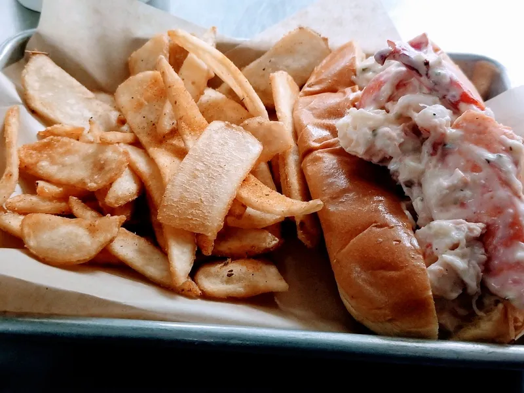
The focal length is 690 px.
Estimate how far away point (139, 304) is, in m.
0.28
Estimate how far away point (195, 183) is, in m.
0.30
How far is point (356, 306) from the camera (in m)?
0.29
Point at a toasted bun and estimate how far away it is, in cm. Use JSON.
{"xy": [362, 214], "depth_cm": 30.3}
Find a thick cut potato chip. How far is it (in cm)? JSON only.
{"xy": [292, 157], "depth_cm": 34.2}
